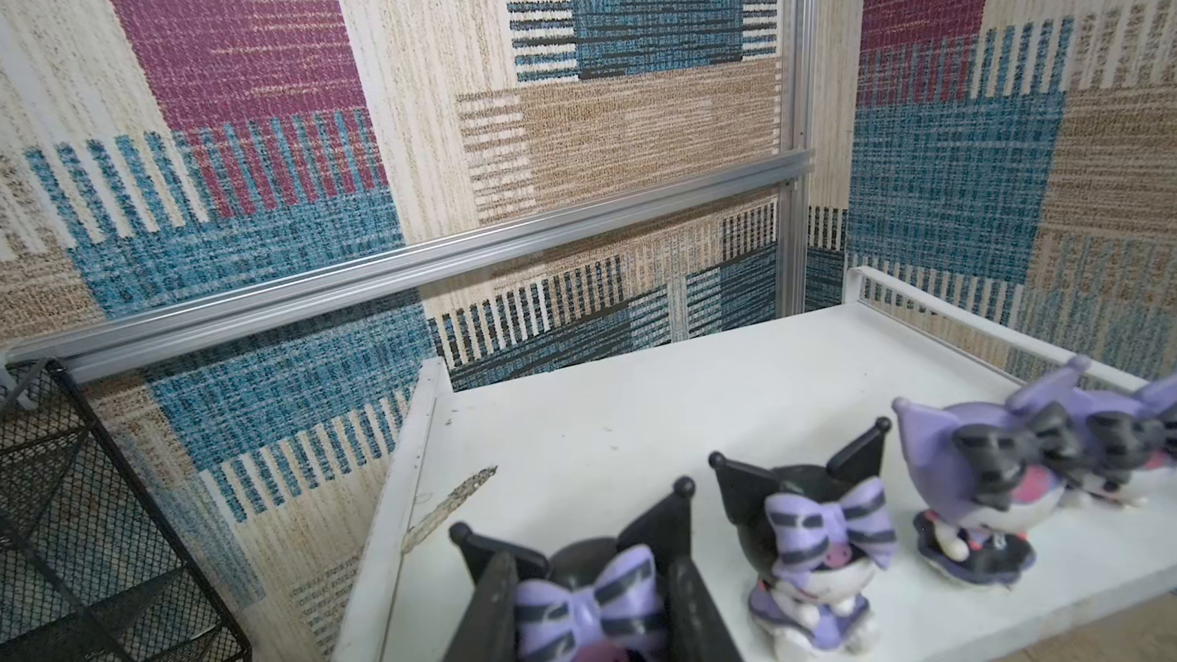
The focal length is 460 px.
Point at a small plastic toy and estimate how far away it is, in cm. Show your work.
Location: (809, 515)
Edges: (805, 465), (843, 647)
Size in the image = √((843 − 805)² + (647 − 465)²) = 186 px
Physical size ≈ 4.9 cm
Depth = focal length × physical size ÷ size in the image = 460 × 4.9 ÷ 186 = 12.1 cm
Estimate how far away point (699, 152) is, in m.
0.611
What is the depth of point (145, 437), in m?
0.372
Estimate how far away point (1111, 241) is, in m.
0.454
